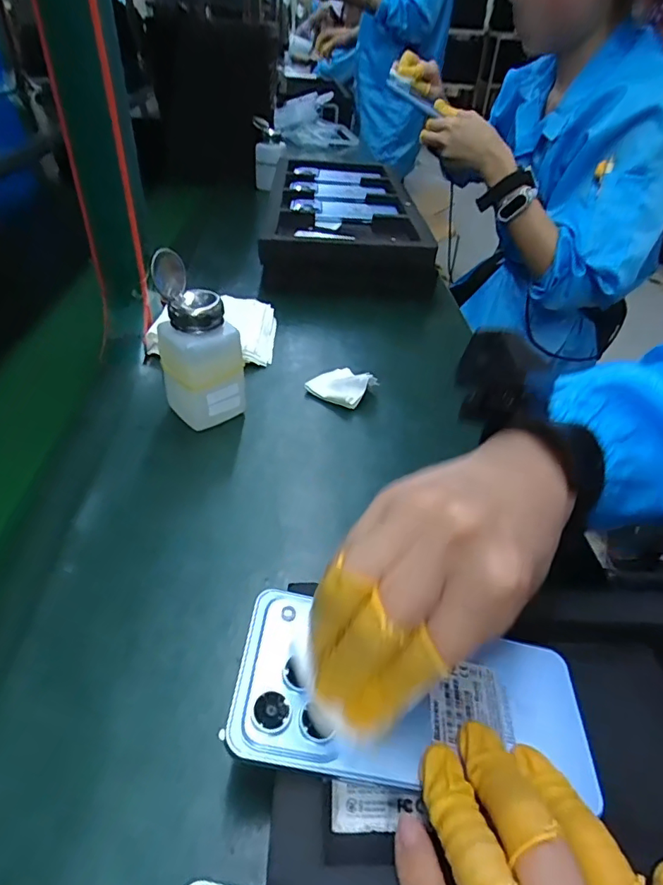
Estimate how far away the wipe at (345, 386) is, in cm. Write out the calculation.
Endpoints: (306, 382), (362, 400)
Actual span: about 5.4 cm
Span in the image = sqrt((362 - 306)^2 + (400 - 382)^2) = 59 px
Focal length: about 510 px
Distance = focal length * actual span / span in the image = 510 * 5.4 / 59 = 46.7 cm
